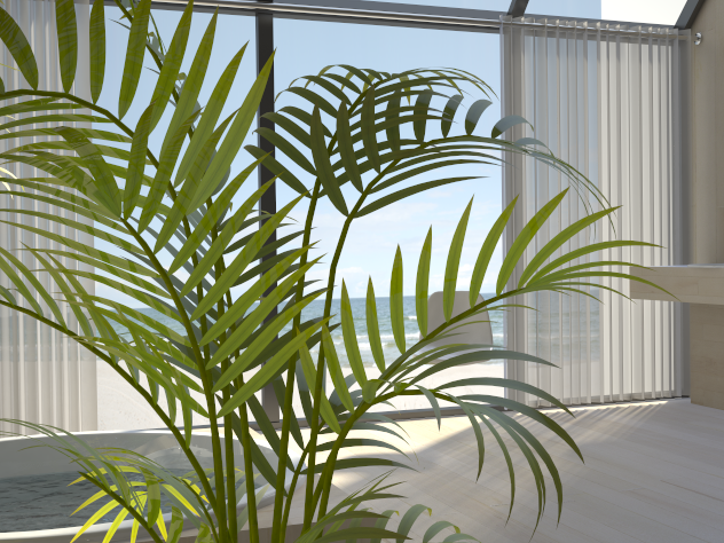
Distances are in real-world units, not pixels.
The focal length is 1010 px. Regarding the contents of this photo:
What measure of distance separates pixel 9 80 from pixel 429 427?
2.52 meters

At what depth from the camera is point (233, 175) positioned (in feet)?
50.1

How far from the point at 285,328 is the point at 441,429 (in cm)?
1061

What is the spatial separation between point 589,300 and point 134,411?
10679 mm

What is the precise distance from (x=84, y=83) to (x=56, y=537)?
2.55 meters

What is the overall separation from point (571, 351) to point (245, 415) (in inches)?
171

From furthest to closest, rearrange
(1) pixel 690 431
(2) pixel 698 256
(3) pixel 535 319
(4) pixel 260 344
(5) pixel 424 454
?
(2) pixel 698 256 → (3) pixel 535 319 → (1) pixel 690 431 → (5) pixel 424 454 → (4) pixel 260 344

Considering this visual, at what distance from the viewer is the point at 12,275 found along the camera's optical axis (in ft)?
3.85

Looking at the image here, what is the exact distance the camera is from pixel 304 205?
1547 cm

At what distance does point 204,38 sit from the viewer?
1.01 m

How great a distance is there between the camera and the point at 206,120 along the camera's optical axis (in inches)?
43.0

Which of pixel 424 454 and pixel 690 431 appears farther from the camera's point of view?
pixel 690 431

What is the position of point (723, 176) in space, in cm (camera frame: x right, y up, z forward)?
(199, 52, 553)

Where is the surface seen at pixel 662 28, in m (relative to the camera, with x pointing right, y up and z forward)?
(1.73, 1.40, 5.78)

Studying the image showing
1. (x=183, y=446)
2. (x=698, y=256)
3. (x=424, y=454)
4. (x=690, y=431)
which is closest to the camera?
(x=183, y=446)

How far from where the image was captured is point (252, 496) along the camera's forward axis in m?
1.29

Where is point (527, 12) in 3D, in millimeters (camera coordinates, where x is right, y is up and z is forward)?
(2573, 4033, 15693)

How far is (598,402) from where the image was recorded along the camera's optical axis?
18.5ft

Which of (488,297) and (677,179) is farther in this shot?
(488,297)

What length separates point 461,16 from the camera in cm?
532

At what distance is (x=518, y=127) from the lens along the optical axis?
535cm

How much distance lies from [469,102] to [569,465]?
1214 centimetres

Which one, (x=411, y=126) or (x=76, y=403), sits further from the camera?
(x=411, y=126)
